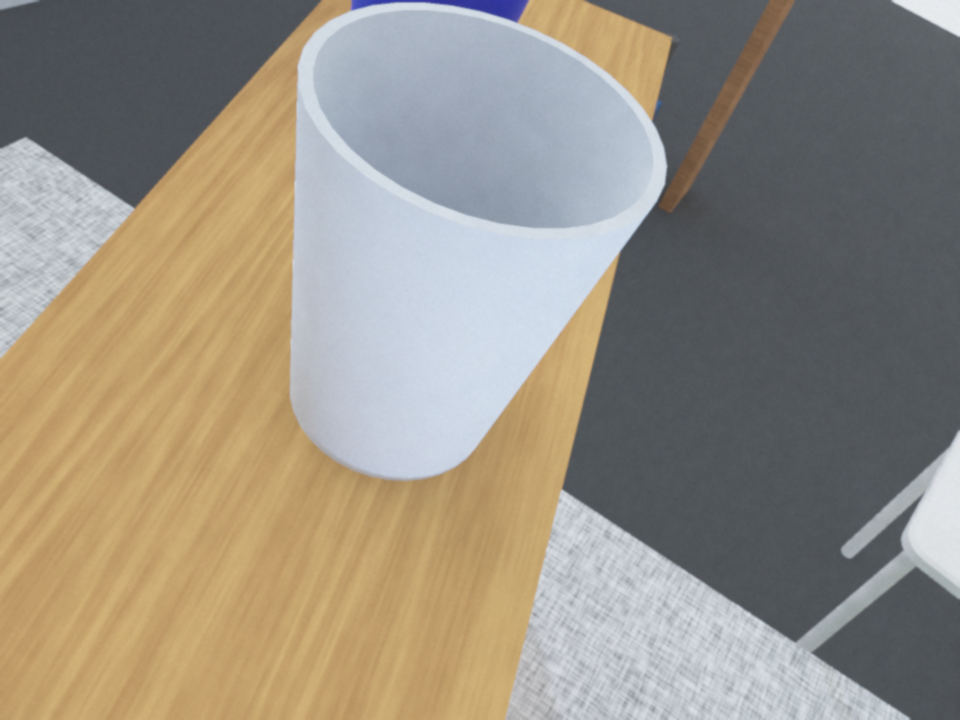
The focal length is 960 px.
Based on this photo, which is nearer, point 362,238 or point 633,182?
point 362,238

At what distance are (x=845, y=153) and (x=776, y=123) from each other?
0.253m

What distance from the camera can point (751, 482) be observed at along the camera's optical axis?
211.0 cm

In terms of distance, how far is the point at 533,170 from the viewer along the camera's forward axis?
9.89 inches

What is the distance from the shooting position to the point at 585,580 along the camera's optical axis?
2.749 feet

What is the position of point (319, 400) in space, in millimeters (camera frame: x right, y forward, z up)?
(-41, 244, -10)

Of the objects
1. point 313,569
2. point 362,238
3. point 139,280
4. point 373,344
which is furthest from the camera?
point 139,280

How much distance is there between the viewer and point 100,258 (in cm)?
28.2

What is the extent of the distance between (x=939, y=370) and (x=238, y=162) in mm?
2611

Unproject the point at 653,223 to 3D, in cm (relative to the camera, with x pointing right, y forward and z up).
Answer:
(47.9, 265.3, 37.7)

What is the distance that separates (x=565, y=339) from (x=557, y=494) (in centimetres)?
6.3

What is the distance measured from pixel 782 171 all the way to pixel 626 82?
2788 mm

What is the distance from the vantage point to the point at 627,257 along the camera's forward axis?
8.259 ft

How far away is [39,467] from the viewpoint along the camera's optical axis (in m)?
0.233

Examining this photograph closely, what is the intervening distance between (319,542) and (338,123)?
0.103 metres

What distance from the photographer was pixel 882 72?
377.1cm

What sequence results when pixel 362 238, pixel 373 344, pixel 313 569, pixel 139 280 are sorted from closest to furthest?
pixel 362 238 → pixel 373 344 → pixel 313 569 → pixel 139 280

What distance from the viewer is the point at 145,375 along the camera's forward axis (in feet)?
0.851

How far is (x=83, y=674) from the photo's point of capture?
0.205 metres

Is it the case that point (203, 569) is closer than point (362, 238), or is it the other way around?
point (362, 238)

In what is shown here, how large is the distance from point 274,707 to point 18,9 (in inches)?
107.01

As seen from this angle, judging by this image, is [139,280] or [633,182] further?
[139,280]

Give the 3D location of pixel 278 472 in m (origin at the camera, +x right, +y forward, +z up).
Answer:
(-0.053, 0.251, -0.029)
